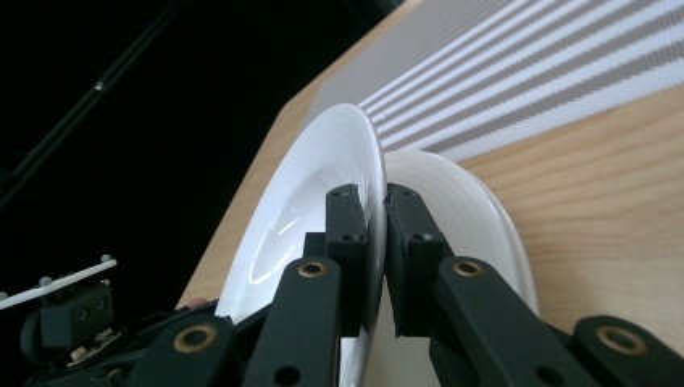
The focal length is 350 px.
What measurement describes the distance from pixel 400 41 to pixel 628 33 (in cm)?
28.3

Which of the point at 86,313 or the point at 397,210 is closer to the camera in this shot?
the point at 397,210

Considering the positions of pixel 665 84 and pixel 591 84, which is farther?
pixel 591 84

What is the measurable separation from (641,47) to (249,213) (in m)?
0.472

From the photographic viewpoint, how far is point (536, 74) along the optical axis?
21.0cm

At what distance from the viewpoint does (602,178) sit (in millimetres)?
147

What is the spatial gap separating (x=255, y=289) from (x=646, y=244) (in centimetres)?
20.4

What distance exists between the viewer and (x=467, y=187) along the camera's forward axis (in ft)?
0.458

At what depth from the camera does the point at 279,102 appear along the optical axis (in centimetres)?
153.4

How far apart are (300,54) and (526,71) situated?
4.896 feet

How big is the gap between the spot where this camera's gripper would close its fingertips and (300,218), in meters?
0.121

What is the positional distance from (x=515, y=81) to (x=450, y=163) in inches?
4.35

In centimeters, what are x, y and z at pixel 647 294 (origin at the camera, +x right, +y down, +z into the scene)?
(10.1, 3.3, 11.5)

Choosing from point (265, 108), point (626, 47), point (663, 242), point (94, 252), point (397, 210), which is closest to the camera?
point (397, 210)

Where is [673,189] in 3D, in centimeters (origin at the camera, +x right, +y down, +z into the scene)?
(11.9, -0.1, 12.5)

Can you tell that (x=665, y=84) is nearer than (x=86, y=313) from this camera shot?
Yes

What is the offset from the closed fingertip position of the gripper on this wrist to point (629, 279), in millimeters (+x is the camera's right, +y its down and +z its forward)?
(91, 24, 8)

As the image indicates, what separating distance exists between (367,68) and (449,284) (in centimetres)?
44.7

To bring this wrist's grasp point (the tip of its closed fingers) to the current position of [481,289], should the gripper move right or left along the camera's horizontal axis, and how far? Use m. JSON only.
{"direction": "right", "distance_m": 0.017}

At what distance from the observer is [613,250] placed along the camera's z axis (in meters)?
0.129

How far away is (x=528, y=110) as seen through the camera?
0.654ft

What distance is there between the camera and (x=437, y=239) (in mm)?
75

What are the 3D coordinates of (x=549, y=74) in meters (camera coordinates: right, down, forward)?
(0.121, -0.069, 0.202)

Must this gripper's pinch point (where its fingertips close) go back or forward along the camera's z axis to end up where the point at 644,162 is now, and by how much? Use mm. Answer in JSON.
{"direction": "forward", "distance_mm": 25}

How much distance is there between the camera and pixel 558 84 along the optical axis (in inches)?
7.57

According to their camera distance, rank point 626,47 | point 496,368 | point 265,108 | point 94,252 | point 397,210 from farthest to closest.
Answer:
point 265,108, point 94,252, point 626,47, point 397,210, point 496,368

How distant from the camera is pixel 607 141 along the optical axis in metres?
0.153
